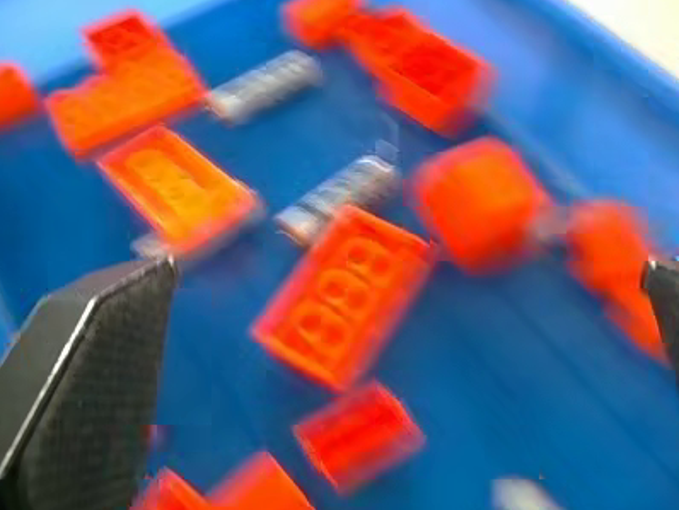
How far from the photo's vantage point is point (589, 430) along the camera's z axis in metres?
0.192

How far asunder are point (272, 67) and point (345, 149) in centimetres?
5.3

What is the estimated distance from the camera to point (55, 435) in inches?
2.46

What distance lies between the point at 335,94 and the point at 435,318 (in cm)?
10.5

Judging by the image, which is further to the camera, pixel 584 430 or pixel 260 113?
pixel 260 113

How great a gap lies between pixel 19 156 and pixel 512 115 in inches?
7.39

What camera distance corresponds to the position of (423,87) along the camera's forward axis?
0.247 metres

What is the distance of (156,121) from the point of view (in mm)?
258

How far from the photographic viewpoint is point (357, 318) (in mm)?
202

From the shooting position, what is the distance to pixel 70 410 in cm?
6.5

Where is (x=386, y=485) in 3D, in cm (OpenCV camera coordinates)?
(1.2, 6.2, 18.3)

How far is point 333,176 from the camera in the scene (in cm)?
24.4

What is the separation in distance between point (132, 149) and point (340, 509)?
0.146 m

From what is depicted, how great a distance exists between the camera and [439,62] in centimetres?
24.8

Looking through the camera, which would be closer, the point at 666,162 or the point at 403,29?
the point at 666,162

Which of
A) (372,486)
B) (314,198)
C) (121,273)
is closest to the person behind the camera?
(121,273)

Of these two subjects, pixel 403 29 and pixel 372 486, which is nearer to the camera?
pixel 372 486

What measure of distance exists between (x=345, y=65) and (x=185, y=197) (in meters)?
0.090

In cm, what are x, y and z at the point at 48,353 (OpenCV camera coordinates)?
(-2.9, 1.0, 6.7)

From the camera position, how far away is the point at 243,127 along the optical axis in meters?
0.257

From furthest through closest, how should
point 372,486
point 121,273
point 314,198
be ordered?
point 314,198 → point 372,486 → point 121,273

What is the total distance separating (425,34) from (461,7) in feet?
0.054

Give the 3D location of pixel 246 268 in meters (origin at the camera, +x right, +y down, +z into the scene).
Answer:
(-0.031, 0.004, 0.223)
